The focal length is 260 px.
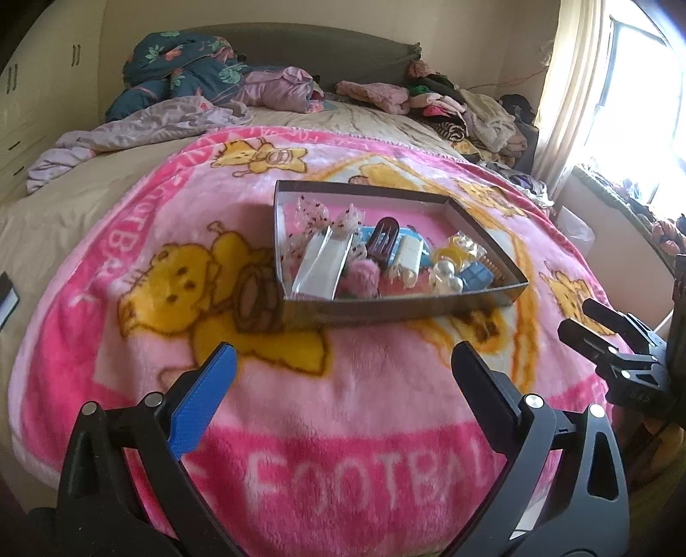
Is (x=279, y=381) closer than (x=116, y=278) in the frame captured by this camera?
Yes

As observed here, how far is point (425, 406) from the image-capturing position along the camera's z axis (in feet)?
0.647

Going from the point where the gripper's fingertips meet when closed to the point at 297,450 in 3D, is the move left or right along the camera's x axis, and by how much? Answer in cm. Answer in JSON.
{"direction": "left", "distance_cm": 3.2}

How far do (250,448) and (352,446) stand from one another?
0.074m

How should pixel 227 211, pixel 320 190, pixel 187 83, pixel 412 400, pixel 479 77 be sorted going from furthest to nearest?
1. pixel 479 77
2. pixel 187 83
3. pixel 320 190
4. pixel 227 211
5. pixel 412 400

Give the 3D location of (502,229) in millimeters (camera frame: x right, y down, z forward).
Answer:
(336, -93, 479)

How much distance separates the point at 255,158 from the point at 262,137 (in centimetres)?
11.7

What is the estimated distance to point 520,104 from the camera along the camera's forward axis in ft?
4.768

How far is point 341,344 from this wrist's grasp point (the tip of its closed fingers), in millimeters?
101

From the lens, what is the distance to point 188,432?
0.203 ft

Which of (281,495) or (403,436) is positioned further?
(403,436)

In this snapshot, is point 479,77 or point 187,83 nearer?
point 187,83

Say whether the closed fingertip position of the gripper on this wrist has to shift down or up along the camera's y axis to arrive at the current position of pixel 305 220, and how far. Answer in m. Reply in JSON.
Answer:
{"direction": "up", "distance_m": 0.095}

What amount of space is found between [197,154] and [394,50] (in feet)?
6.378

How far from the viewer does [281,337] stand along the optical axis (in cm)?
21.7

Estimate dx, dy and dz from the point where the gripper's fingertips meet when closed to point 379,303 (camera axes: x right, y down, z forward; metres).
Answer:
(0.031, -0.009, 0.087)

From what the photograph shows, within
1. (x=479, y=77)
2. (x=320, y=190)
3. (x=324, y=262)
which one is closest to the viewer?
(x=324, y=262)

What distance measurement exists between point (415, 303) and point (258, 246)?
0.185 meters

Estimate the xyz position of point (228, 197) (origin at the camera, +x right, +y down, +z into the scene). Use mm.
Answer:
(-171, -114, 360)

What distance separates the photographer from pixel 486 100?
1486mm

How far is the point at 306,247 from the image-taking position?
0.262m

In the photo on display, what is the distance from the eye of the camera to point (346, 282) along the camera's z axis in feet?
0.795

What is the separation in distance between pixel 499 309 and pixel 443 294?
0.415ft

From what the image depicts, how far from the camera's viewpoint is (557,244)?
503 mm

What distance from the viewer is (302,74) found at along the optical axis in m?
1.002

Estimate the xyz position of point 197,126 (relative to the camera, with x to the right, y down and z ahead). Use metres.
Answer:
(-0.452, -0.458, 0.637)

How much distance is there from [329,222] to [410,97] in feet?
5.848
